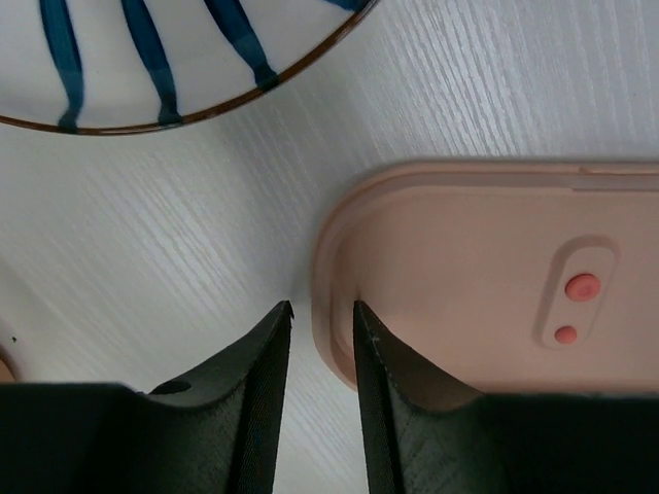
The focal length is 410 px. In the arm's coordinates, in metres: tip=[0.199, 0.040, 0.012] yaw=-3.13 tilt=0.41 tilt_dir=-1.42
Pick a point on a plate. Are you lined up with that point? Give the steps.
Plate: pixel (95, 66)
Spot straight below the gripper: (319, 300)
Gap right in the picture ≈ -0.062 m
Gap up in the picture ≈ 0.081 m
Picture right, in the arm's axes = (cos(yaw), sin(yaw)) = (cos(-3.13), sin(-3.13)) = (-1.000, -0.012)
Picture up, in the arm's axes = (-sin(yaw), cos(yaw)) = (0.012, -1.000)
Move = gap right · picture right + gap up · picture up = -0.062 · (-1.000, -0.012) + 0.081 · (0.012, -1.000) = (0.063, -0.080) m
Goal = tip + move = (0.199, 0.040) + (0.063, -0.080) = (0.262, -0.040) m
Length of the move = √(0.063² + (-0.080)²) = 0.102 m
Lined up (within 0.02 m)? 0.102 ≥ 0.02, so no
